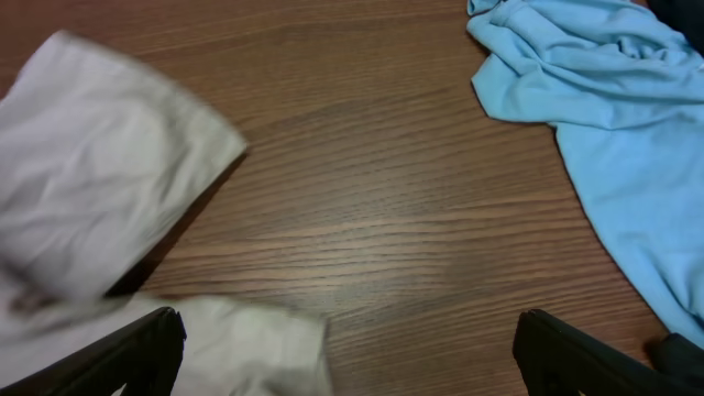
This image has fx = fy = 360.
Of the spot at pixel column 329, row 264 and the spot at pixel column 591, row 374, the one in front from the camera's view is the spot at pixel column 591, row 374.
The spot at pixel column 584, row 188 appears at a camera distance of 31.4 cm.
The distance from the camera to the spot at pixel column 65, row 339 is 29.7 cm.
